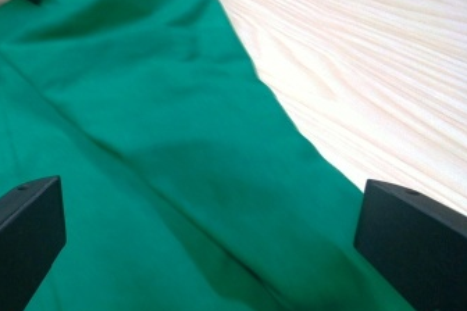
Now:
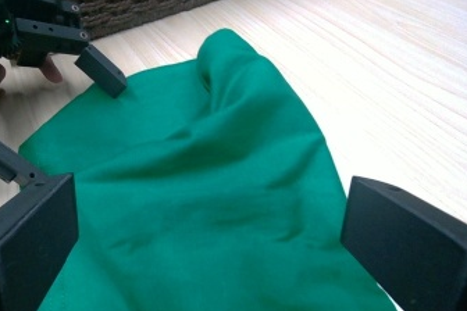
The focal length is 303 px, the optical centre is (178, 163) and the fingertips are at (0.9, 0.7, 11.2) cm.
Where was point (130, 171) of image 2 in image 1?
[50, 29]
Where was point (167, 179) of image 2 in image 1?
[85, 36]
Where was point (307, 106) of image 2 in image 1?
out of view
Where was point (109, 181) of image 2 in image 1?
[34, 42]
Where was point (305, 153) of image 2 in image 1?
[198, 2]
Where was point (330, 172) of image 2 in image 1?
[220, 16]
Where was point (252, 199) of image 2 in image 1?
[155, 33]
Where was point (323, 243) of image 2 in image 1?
[216, 59]
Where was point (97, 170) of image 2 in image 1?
[22, 34]
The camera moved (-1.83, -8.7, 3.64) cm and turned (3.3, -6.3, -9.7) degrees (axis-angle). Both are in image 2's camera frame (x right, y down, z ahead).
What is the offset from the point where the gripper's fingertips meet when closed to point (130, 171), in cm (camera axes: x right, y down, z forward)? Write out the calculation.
Same point in image 1: (50, 29)
Lens distortion: small
Corrected for the turn = (50, 29) rotated by (-3.3, 6.3, 9.7) degrees = (111, 38)
Disparity in y = 38 - 171 = -133 px
Pixels from centre = 38 - 163 = -125 px
Depth = (focal length * move down - pixels from centre * move ahead) / disparity = (303 * (-8.7) - (-125) * 3.64) / (-133) = (-2636.1 - (-455)) / (-133) = -2181.1 / (-133) = 16.4 cm
Right of the camera = (x - centre x) * depth / focal length = (130 - 178) * 16.4 / 303 = -2.6 cm
Down from the camera = (y - centre y) * depth / focal length = (171 - 163) * 16.4 / 303 = 0.4 cm
Offset = (right, down, depth) - fingertips = (-2.6, 0.4, 16.4) - (0.9, 0.7, 11.2) = (-3.5, -0.3, 5.2) cm
Would closing now pinch that exact spot? no
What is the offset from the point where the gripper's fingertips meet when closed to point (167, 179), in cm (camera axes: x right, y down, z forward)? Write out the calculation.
Same point in image 1: (85, 36)
Lens distortion: small
Corrected for the turn = (85, 36) rotated by (-3.3, 6.3, 9.7) degrees = (142, 48)
Disparity in y = 48 - 179 = -131 px
Pixels from centre = 48 - 163 = -115 px
Depth = (focal length * move down - pixels from centre * move ahead) / disparity = (303 * (-8.7) - (-115) * 3.64) / (-131) = (-2636.1 - (-418.6)) / (-131) = -2217.5 / (-131) = 16.9 cm
Right of the camera = (x - centre x) * depth / focal length = (167 - 178) * 16.9 / 303 = -0.6 cm
Down from the camera = (y - centre y) * depth / focal length = (179 - 163) * 16.9 / 303 = 0.9 cm
Offset = (right, down, depth) - fingertips = (-0.6, 0.9, 16.9) - (0.9, 0.7, 11.2) = (-1.5, 0.2, 5.7) cm
Would closing now pinch that exact spot? no
